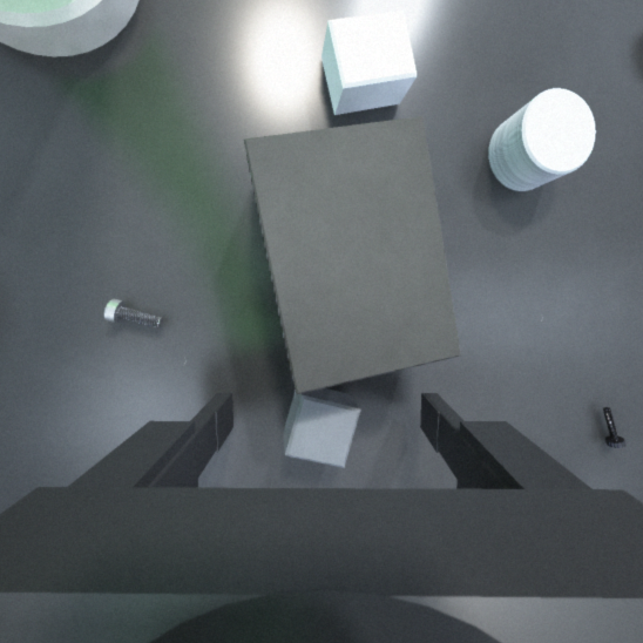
[request] Which is further off, the box @ 354,250 or the surface at 440,161?
[reply] the surface at 440,161
[request] Tell me the distance from the viewpoint to the block @ 320,426.
[reply] approx. 15.5 centimeters
[request] what depth is the cylinder @ 542,141 at
[reply] approx. 16.5 centimeters
[request] Quick one: depth of the surface at 229,181?
[reply] approx. 17.1 centimeters
[request] How far does the bolt @ 122,312 lie from the point of view of this shot?
[reply] approx. 15.9 centimeters
[request] In the actual world, the bolt @ 122,312 is how far from the block @ 320,426?
[reply] approx. 11.2 centimeters
[request] Which is nearer to the camera, would you say: the surface at 205,302 or the surface at 323,285?
[reply] the surface at 323,285
